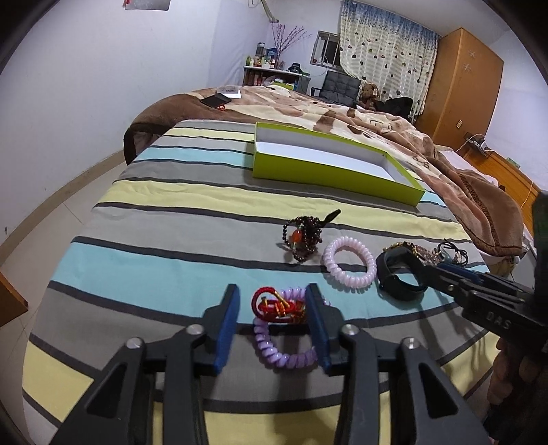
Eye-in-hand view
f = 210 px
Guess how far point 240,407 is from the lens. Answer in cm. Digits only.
8.5
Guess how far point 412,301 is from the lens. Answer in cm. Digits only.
15.6
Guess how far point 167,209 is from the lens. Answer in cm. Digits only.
18.5
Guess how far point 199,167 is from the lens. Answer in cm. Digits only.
24.9
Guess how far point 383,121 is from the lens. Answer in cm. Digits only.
116.0
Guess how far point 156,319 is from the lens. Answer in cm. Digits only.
11.1
